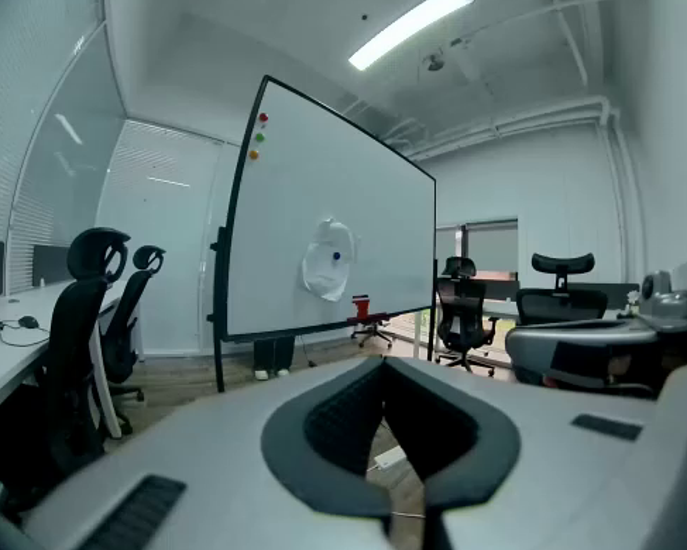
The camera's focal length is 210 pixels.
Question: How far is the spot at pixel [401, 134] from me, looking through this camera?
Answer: 9.3 feet.

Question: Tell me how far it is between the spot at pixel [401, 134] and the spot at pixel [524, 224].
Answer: 7.5 feet.

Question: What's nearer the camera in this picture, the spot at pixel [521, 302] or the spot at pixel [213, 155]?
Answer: The spot at pixel [521, 302].

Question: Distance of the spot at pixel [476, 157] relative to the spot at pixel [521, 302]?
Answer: 7.7 feet.

